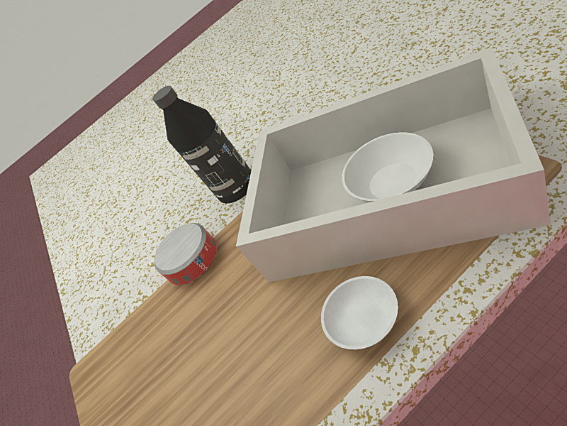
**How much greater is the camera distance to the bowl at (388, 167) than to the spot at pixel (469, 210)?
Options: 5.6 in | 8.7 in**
5.6 in

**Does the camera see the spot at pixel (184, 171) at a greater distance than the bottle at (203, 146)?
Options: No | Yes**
Yes

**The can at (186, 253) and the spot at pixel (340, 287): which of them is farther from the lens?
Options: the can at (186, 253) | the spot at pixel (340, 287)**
the can at (186, 253)

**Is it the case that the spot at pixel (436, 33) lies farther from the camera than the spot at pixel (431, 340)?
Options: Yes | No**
Yes

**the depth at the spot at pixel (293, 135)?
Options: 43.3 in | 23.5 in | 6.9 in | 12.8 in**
23.5 in

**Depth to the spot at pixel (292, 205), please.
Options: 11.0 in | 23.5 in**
23.5 in

